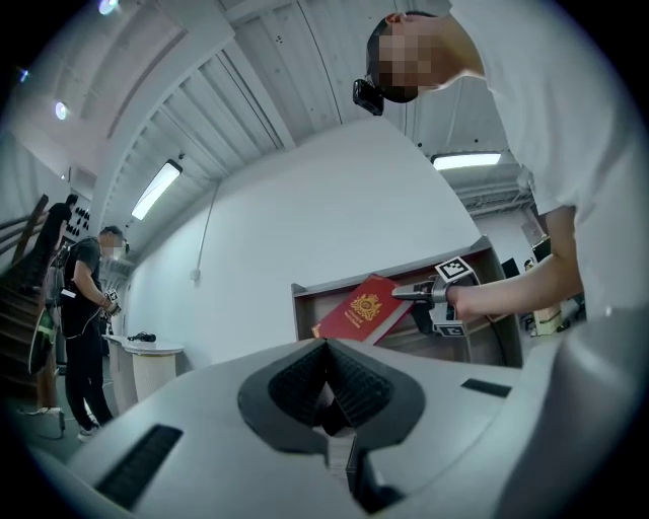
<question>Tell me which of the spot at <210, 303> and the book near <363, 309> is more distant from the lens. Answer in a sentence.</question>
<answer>That's the spot at <210, 303>.</answer>
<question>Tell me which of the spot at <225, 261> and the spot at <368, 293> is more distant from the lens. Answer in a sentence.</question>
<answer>That's the spot at <225, 261>.</answer>
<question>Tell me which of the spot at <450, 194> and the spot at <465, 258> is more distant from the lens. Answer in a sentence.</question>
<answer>That's the spot at <450, 194>.</answer>
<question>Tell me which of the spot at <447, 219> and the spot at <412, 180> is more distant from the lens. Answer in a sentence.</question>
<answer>That's the spot at <412, 180>.</answer>
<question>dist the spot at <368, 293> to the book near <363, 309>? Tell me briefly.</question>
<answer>Looks like 1.9 inches.</answer>
